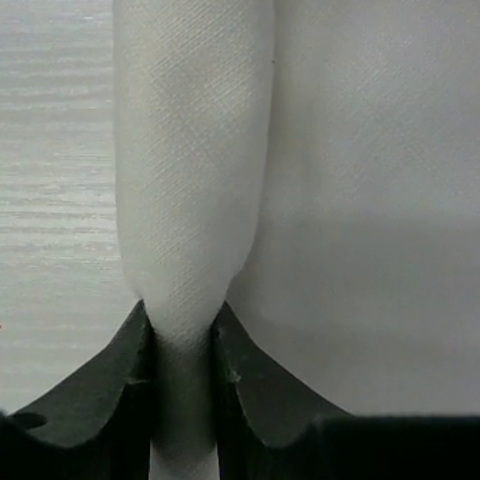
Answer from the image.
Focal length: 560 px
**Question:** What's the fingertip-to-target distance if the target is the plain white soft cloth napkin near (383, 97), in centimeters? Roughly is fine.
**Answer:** Approx. 8 cm

